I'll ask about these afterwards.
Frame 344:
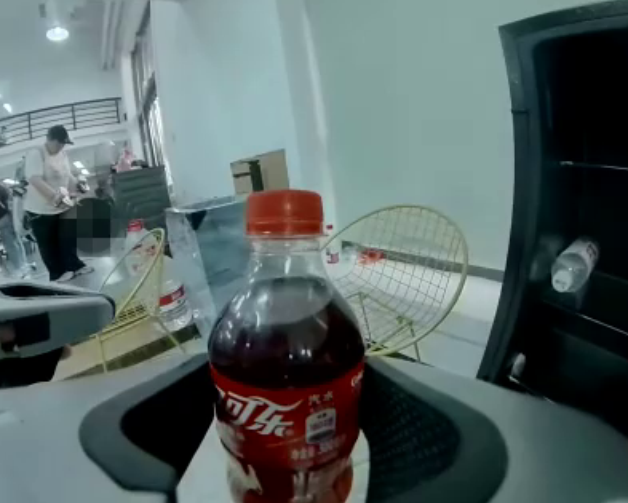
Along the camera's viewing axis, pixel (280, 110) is 102 centimetres out.
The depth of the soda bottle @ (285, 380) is 8 centimetres.
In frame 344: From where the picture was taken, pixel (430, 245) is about 98 centimetres away.
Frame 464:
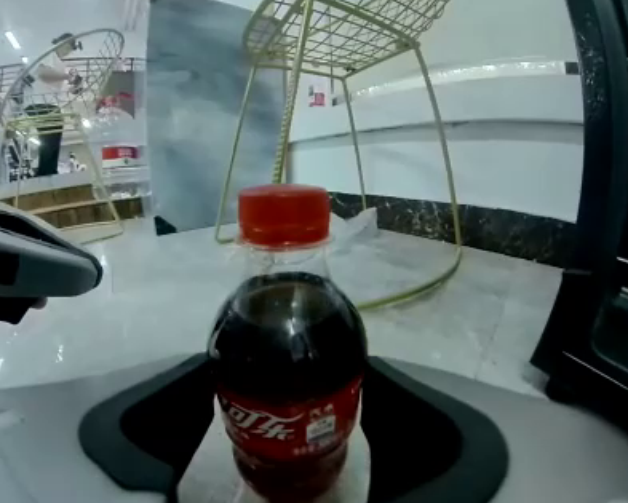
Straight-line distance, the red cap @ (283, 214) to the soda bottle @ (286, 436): 8 centimetres.
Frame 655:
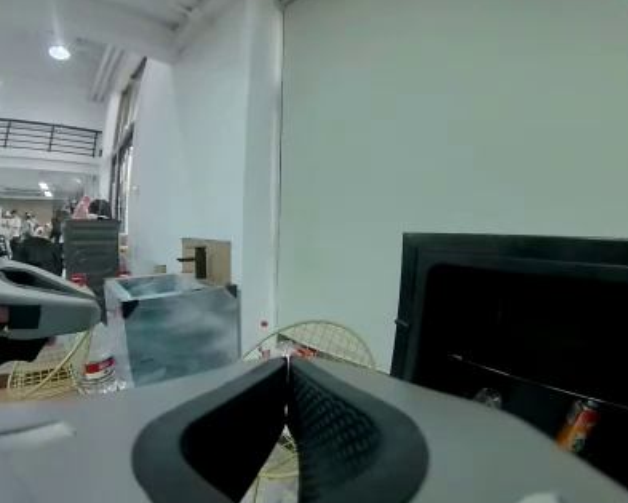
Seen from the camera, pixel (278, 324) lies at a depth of 128 centimetres.
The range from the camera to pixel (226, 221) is 116 centimetres.
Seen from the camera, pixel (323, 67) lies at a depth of 100 centimetres.
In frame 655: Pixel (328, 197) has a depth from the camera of 105 centimetres.
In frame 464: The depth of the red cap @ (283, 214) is 8 centimetres.
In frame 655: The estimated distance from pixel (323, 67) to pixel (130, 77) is 502 centimetres.
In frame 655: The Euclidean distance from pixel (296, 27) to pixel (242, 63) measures 39 centimetres.
